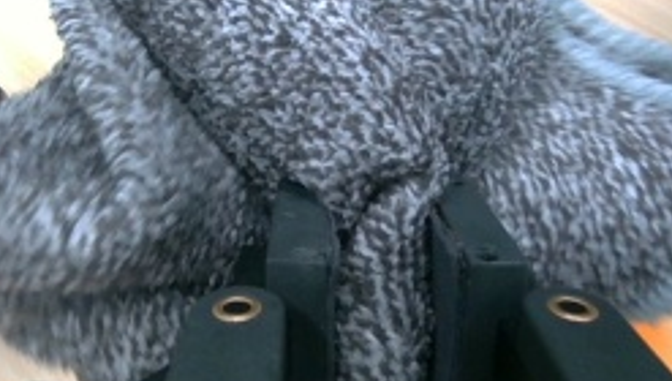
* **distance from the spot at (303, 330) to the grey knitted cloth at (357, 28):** 46 mm
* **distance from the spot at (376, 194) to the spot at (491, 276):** 22 mm
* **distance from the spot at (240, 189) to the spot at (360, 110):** 23 mm
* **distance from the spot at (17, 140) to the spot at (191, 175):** 31 mm
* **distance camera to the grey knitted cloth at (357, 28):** 91 mm
